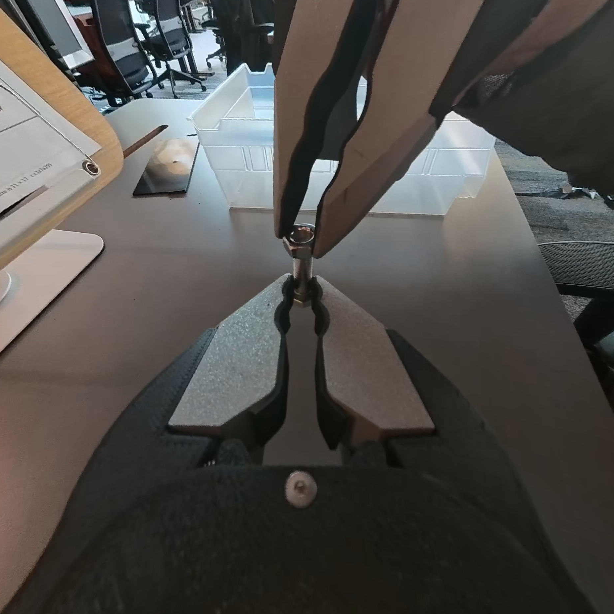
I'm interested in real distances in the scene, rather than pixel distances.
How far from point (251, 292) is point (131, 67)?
9.488 feet

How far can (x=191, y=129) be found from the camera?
0.500m

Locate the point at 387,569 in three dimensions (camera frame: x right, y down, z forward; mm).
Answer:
(12, 40, 42)

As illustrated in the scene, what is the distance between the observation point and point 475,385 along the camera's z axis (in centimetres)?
19.4

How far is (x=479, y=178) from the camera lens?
272mm

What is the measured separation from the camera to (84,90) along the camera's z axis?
7.780ft

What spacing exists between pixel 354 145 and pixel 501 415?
0.632 feet

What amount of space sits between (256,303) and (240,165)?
0.240m

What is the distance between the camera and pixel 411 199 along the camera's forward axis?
0.301m

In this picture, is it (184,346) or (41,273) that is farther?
(41,273)

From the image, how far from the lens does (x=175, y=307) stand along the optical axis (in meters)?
0.244

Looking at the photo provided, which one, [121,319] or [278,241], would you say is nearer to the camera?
[121,319]

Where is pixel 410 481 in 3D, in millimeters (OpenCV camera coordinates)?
(20, 33, 52)

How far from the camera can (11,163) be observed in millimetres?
188

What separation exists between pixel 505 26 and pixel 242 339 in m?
0.119

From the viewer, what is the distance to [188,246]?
29.5 centimetres

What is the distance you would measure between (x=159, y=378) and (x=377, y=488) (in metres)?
0.062

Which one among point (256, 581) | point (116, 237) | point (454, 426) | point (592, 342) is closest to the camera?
point (256, 581)

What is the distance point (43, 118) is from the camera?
21.1 cm

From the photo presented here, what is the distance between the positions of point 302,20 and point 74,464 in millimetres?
263

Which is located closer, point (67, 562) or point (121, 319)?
point (67, 562)

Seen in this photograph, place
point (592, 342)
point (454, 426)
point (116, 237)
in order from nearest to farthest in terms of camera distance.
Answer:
point (454, 426) < point (116, 237) < point (592, 342)

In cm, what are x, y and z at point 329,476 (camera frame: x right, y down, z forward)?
(0.4, 3.3, 5.2)
